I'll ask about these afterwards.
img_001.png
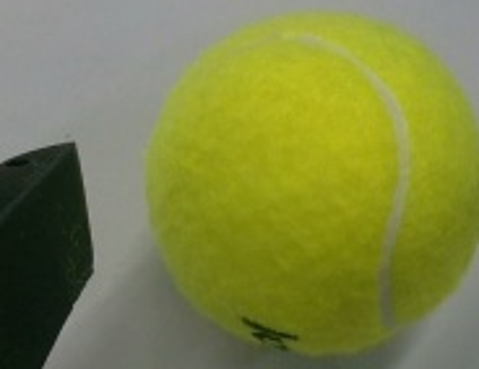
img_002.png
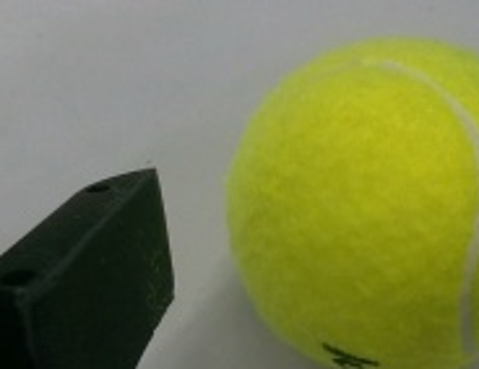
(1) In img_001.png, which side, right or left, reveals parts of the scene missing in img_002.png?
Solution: right
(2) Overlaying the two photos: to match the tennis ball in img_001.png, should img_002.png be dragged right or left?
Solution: left
